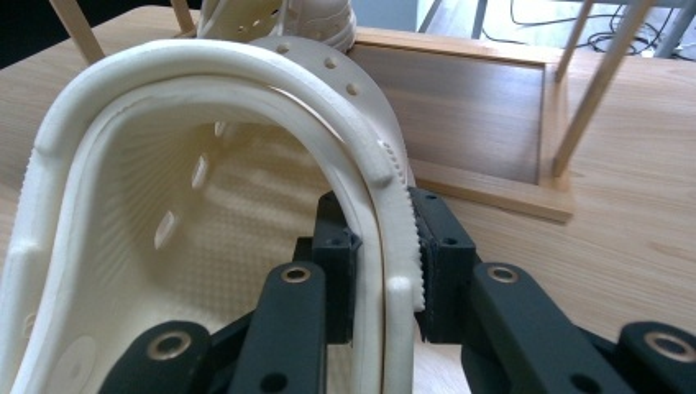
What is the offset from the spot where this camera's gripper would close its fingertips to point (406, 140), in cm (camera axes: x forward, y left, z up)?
(18.0, -3.9, 5.3)

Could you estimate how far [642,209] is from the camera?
23.6 centimetres

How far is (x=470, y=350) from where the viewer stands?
0.243 feet

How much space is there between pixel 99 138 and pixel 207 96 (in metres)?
0.028

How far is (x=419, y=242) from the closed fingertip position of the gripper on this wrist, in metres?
0.032

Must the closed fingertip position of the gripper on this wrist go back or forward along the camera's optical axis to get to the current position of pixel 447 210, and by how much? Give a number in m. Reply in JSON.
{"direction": "back", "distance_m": 0.023}

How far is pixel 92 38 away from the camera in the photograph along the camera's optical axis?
0.361 meters

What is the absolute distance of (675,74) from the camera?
344 millimetres

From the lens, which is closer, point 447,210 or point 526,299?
point 526,299

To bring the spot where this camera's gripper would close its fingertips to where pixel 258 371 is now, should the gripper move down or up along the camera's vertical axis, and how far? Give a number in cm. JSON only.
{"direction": "down", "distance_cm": 1.7}

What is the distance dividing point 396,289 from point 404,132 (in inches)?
9.46

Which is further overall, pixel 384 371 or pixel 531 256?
pixel 531 256

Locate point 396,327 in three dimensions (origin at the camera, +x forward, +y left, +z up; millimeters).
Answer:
(74, -10, -27)

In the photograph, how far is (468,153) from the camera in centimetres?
27.7

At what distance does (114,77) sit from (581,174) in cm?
28.9

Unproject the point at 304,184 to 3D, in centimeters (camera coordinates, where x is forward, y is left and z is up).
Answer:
(18.6, 2.2, 0.6)

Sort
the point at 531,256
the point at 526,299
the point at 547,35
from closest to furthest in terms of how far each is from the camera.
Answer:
1. the point at 526,299
2. the point at 531,256
3. the point at 547,35

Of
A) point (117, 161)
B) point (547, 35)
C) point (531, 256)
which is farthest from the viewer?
point (547, 35)

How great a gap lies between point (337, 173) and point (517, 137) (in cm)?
25.1

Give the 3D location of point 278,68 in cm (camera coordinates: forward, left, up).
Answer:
(7.7, 1.5, 2.8)

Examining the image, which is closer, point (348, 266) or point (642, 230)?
point (348, 266)

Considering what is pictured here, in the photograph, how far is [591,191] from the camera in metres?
0.250

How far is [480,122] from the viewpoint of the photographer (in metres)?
0.304

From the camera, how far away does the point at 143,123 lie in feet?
0.289

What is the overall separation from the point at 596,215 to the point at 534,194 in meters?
0.043

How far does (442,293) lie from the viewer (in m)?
0.076

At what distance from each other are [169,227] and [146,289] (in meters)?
0.029
